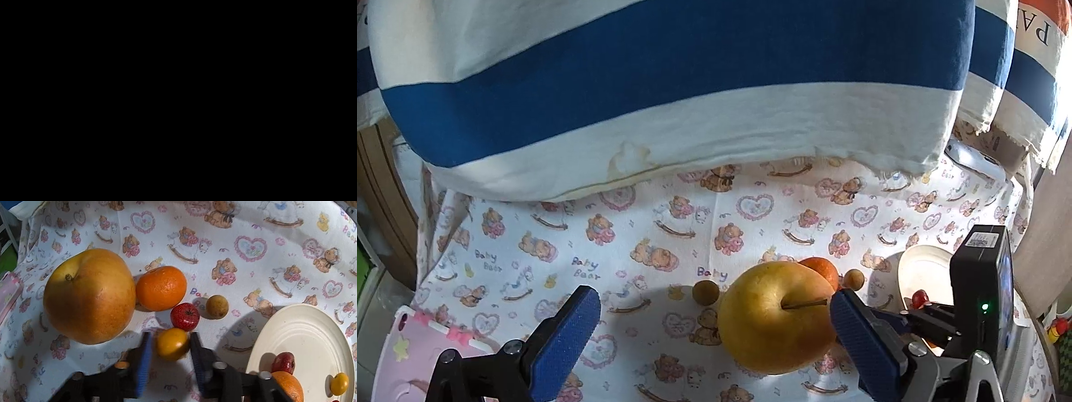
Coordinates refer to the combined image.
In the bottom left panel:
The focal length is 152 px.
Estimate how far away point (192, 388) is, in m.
0.110
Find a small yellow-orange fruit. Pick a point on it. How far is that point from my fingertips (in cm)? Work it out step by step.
Where the fingertips would meet: at (172, 339), depth ≈ 12.9 cm
Small yellow-orange fruit: at (172, 344), depth ≈ 10.9 cm
Forward = object depth − fingertip depth = 10.9 − 12.9 = -2.0 cm
Right of the fingertips ≈ 0.0 cm
Down from the fingertips ≈ -0.2 cm
Distance = √(forward² + right² + down²) = √((-2.0)² + 0.0² + (-0.2)²) = 2.0 cm
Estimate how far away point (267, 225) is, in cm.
11.1
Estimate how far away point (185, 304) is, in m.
0.137
